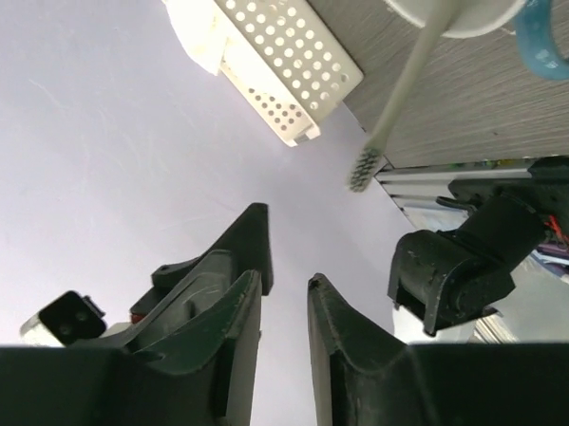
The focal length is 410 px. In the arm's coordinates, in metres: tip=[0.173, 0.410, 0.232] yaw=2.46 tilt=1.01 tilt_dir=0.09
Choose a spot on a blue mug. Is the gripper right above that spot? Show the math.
Blue mug: pixel (554, 66)
Where the gripper would land: (527, 68)
Offset right in the image: about 0.006 m
Offset up in the image: about 0.007 m
Image right, in the arm's axes = (cos(yaw), sin(yaw)) = (cos(2.46), sin(2.46)) = (-0.777, 0.630)
Image up, in the arm's axes = (-sin(yaw), cos(yaw)) = (-0.630, -0.777)
Move = offset right * image right + offset up * image up = 0.006 * (-0.777, 0.630) + 0.007 * (-0.630, -0.777) = (-0.009, -0.002) m
Target = tip + move = (0.173, 0.410) + (-0.009, -0.002) = (0.164, 0.408) m
Length of the move = sqrt((-0.009)^2 + (-0.002)^2) = 0.009 m
Lined up (within 0.02 m)? 0.009 < 0.02, so yes
